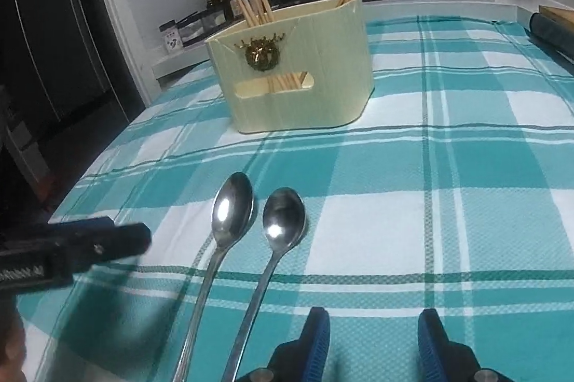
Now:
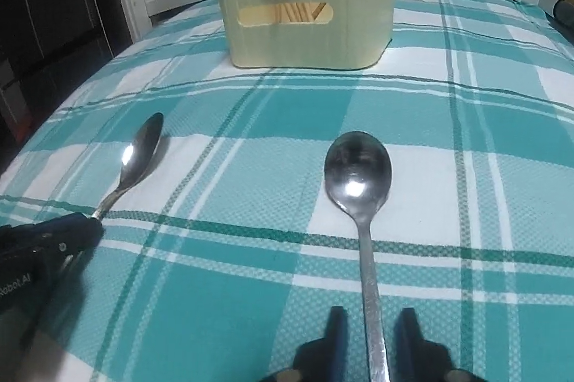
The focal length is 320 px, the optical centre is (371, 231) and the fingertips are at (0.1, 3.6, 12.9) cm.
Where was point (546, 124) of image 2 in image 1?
[513, 149]
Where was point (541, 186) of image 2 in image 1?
[501, 211]
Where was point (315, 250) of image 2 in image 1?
[310, 287]
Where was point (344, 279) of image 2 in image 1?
[332, 307]
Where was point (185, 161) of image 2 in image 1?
[206, 221]
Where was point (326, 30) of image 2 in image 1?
[311, 95]
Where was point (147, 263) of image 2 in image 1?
[184, 306]
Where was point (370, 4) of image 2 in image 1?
[343, 68]
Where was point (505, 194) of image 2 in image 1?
[466, 224]
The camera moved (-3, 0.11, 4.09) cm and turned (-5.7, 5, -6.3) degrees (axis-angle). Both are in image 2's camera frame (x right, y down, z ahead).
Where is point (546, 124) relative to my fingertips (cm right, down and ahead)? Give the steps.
In image 1: (513, 149)
Lens distortion: too large to triangulate
Depth by eye: about 22.1 cm
Right of the camera: about 14.3 cm
Down from the camera: about -8.8 cm
Offset = (right, down, depth) - fingertips = (14.3, -8.8, 22.1) - (0.1, 3.6, 12.9) = (14.2, -12.4, 9.2) cm
Would closing now pinch that exact spot? no
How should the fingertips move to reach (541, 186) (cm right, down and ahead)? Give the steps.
In image 1: (501, 211)
Lens distortion: too large to triangulate
Depth by eye: about 17.7 cm
Right of the camera: about 10.6 cm
Down from the camera: about -2.8 cm
Offset = (right, down, depth) - fingertips = (10.6, -2.8, 17.7) - (0.1, 3.6, 12.9) = (10.5, -6.4, 4.8) cm
Would closing now pinch that exact spot? no
